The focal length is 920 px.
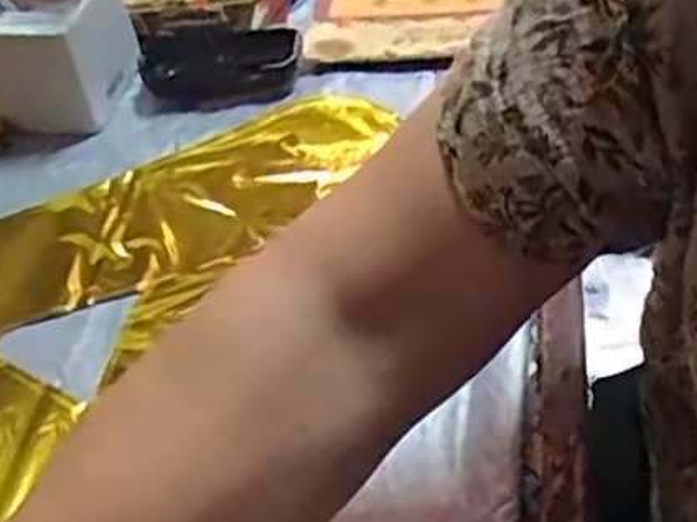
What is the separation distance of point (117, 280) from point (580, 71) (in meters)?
0.34

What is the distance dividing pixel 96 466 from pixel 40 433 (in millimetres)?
174

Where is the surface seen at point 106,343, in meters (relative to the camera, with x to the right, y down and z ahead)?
(-0.127, 0.043, 0.495)

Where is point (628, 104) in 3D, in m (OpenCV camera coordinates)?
(0.081, -0.045, 0.261)

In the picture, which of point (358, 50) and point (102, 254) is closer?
point (102, 254)

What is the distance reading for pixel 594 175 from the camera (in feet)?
0.90

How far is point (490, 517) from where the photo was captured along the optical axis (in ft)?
1.25

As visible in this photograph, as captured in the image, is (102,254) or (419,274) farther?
(102,254)

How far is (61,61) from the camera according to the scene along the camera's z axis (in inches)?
23.94

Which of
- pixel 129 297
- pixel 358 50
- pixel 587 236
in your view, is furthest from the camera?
pixel 358 50

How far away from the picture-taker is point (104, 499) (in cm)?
28.5

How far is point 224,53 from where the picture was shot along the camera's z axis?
0.66 meters

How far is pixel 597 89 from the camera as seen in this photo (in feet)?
0.86

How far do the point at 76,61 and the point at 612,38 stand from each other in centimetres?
44.5

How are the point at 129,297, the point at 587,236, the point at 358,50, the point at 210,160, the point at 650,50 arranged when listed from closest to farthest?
the point at 650,50
the point at 587,236
the point at 129,297
the point at 210,160
the point at 358,50

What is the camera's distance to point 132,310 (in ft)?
1.66

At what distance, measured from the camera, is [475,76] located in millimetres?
281

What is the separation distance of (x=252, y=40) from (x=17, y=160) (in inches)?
7.19

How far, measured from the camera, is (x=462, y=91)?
285 mm

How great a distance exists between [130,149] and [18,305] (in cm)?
14.0

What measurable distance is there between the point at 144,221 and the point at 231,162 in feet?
0.22

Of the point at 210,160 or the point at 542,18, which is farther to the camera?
the point at 210,160

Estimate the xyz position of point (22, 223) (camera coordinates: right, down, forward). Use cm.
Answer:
(-19.8, -2.3, 57.2)
